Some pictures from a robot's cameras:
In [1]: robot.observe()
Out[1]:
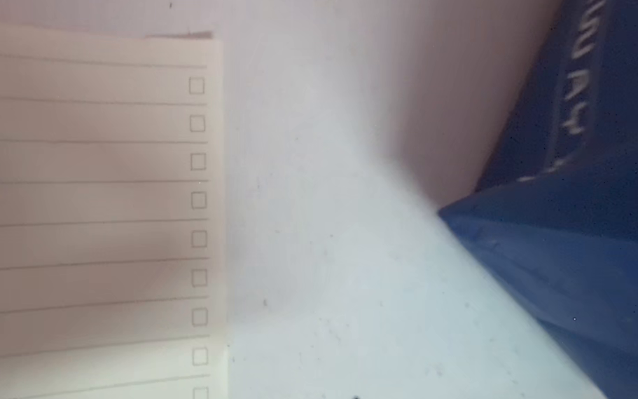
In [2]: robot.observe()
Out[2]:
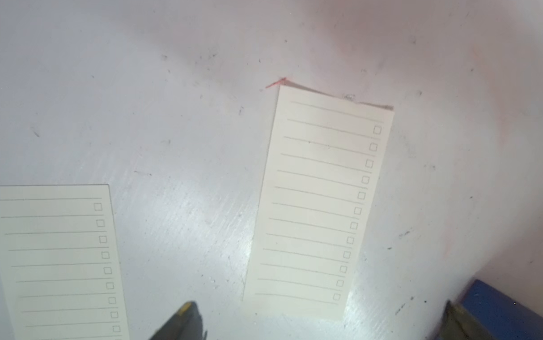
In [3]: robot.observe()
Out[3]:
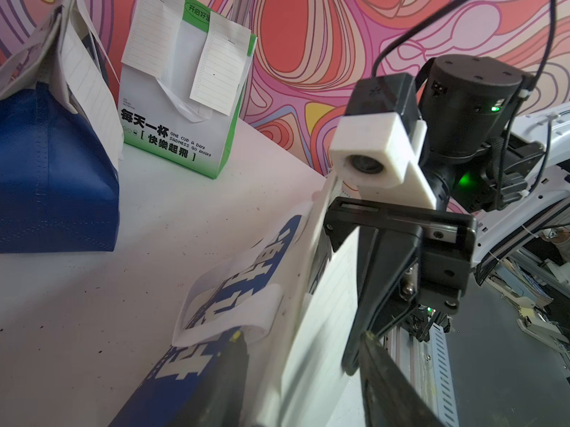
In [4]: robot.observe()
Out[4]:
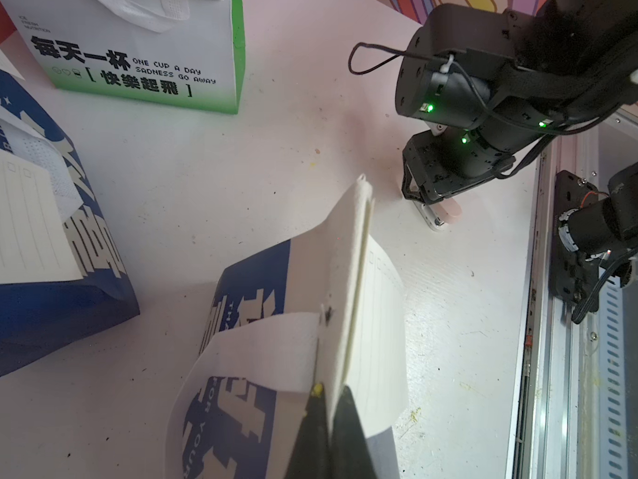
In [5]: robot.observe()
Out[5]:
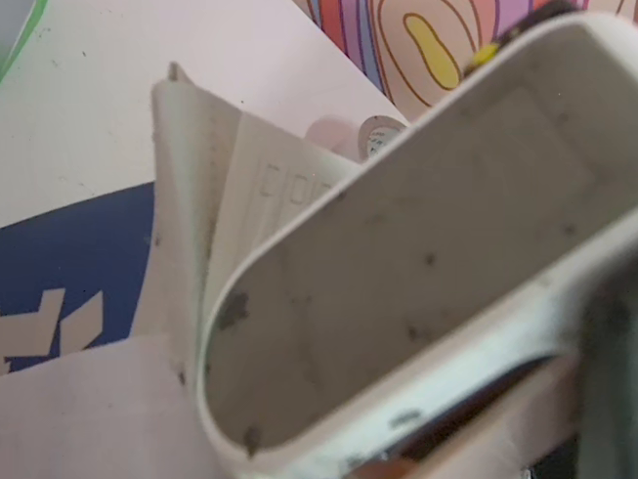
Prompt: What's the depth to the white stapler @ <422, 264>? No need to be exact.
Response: 7 cm

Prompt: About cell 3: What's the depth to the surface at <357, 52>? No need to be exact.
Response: 64 cm

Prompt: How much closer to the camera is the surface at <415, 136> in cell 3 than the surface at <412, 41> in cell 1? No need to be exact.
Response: 4 cm

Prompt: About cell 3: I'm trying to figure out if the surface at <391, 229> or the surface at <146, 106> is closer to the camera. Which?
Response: the surface at <391, 229>

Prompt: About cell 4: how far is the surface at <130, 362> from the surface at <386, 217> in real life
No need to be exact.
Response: 31 cm

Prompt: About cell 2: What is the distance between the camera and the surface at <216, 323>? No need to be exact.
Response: 22 cm

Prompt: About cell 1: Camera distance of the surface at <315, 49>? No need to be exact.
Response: 15 cm

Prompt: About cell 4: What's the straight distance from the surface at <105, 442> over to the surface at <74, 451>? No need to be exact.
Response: 2 cm

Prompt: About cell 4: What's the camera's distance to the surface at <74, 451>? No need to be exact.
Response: 27 cm

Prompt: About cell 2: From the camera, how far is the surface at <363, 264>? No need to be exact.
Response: 20 cm

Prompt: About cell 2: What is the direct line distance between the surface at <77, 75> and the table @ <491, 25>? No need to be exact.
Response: 24 cm

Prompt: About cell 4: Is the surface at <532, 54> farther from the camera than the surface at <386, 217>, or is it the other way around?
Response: the surface at <386, 217>

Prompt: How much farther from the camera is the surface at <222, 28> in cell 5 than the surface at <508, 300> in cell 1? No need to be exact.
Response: 38 cm

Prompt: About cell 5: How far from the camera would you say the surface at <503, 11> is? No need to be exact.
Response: 65 cm

